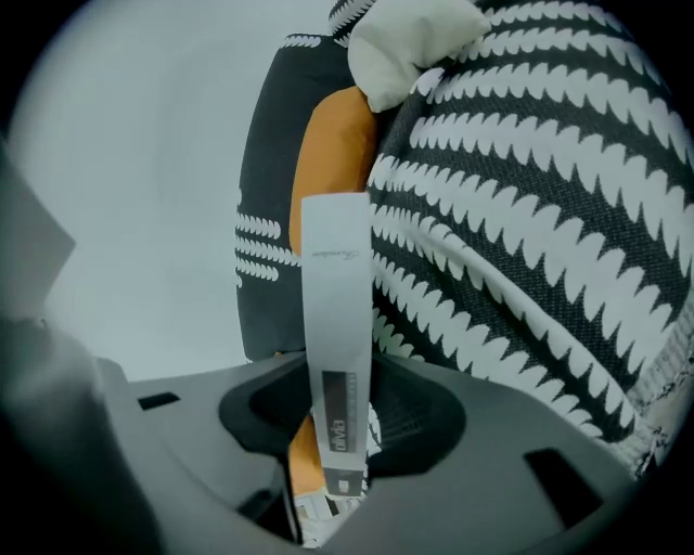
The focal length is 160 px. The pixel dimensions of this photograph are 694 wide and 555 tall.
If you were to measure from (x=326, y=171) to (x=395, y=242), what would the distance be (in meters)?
0.172

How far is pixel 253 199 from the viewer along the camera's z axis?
1.273ft

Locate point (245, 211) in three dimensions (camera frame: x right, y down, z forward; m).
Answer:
(-0.282, -0.172, 0.402)

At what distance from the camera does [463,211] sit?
122 millimetres

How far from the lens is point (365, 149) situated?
0.243m

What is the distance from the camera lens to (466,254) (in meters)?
0.118

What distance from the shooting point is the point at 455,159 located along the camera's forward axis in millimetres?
124

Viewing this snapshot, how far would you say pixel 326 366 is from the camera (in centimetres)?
8.0

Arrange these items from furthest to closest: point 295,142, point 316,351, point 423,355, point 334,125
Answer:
point 295,142, point 334,125, point 423,355, point 316,351

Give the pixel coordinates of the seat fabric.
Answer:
(543, 250)

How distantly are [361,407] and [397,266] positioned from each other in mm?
151

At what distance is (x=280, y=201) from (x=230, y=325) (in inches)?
23.26

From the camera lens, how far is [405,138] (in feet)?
0.562

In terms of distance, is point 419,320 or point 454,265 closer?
point 454,265

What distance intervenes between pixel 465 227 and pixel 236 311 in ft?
2.500

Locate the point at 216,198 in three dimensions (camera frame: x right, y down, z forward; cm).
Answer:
(-39.9, -22.9, 40.1)

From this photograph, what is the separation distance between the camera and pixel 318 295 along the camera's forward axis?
0.262 feet

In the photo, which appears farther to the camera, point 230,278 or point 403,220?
point 230,278
